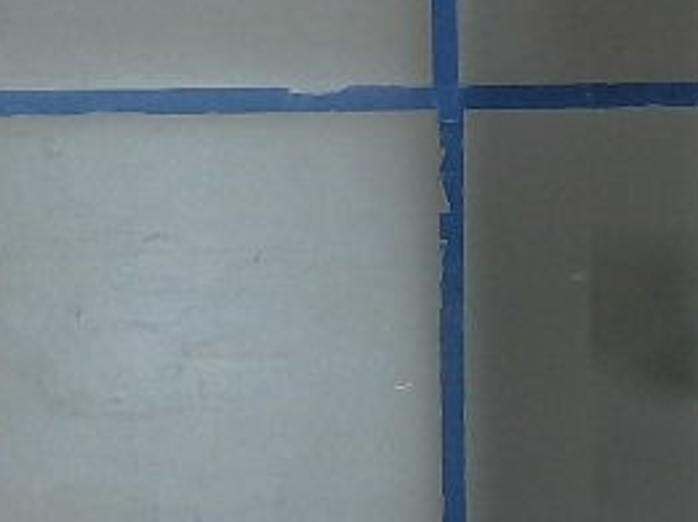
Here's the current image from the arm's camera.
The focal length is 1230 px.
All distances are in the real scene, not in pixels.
Euclidean pixel column 446, row 264–pixel column 539, row 352: 5.3 cm.
pixel column 155, row 51 depth value: 48.6 cm.
pixel column 486, row 177 distance from lens: 49.3 cm.
